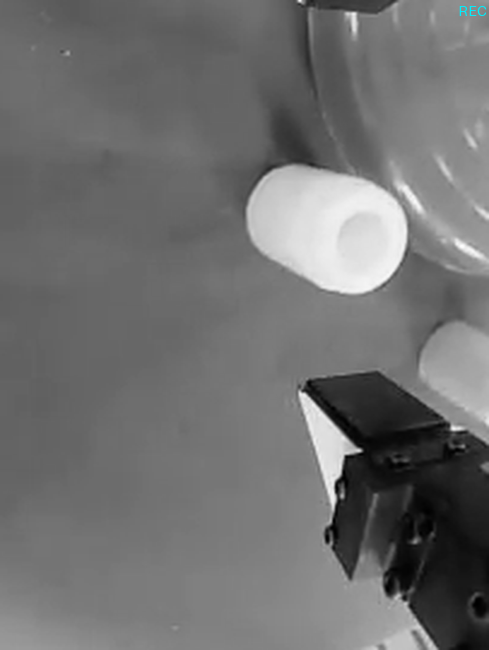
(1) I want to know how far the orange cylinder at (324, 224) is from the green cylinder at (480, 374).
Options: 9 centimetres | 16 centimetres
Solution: 9 centimetres
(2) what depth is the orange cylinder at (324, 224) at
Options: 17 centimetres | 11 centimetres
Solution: 11 centimetres
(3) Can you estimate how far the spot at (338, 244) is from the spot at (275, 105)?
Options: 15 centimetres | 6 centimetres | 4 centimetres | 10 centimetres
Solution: 6 centimetres
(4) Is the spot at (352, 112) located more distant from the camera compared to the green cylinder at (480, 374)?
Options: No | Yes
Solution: No
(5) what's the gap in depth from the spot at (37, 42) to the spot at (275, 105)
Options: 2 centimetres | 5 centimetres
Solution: 2 centimetres
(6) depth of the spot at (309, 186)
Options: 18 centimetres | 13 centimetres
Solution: 13 centimetres
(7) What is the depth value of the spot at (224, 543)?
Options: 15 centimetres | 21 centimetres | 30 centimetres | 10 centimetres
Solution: 21 centimetres
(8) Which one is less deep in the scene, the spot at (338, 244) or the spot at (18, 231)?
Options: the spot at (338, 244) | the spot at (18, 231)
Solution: the spot at (338, 244)
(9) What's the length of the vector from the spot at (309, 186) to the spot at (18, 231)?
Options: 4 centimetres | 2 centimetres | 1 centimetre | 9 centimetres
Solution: 9 centimetres
